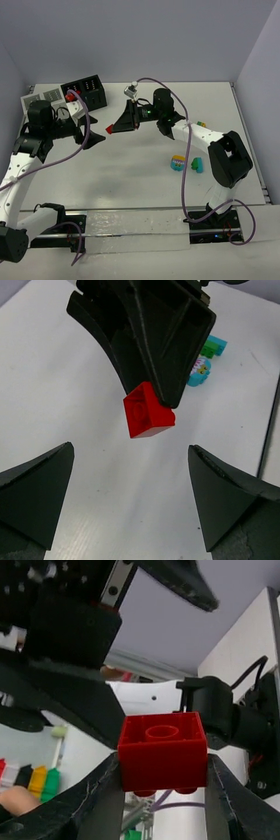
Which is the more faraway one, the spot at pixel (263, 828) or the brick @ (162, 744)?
the brick @ (162, 744)
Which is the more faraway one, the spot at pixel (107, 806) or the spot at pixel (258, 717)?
the spot at pixel (258, 717)
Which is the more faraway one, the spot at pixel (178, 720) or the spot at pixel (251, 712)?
the spot at pixel (251, 712)
